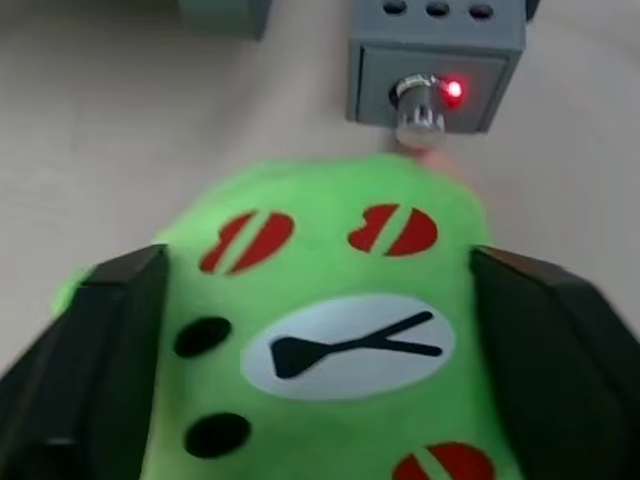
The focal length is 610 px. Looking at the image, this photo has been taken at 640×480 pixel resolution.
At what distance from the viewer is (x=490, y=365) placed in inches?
3.83

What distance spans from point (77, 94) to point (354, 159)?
0.082 metres

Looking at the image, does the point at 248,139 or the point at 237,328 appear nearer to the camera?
the point at 237,328

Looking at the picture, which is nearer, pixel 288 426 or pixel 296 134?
pixel 288 426

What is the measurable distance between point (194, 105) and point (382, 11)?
2.26 inches

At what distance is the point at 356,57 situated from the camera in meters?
0.144

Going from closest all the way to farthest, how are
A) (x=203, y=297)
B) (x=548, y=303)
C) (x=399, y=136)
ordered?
(x=548, y=303), (x=203, y=297), (x=399, y=136)

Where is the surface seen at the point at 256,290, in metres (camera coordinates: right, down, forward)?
(-0.011, 0.008, 0.102)

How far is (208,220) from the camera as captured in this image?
11.3 cm

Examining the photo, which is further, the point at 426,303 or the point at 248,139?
the point at 248,139

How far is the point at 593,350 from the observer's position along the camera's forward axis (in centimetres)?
7.3

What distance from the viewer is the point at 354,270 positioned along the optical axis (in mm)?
101

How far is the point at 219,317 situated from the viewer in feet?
0.331

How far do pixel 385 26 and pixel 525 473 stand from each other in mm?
98

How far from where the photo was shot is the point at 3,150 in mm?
161

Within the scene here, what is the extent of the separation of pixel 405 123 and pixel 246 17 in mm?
51

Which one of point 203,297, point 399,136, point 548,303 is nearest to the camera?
point 548,303

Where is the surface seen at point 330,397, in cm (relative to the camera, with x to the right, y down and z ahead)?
(0.1, 2.3, 9.1)

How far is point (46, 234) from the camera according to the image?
150mm

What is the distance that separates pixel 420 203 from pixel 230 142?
2.74 inches

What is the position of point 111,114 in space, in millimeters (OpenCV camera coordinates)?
(-59, -35, 166)

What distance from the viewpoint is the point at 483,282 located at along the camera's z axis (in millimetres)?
102
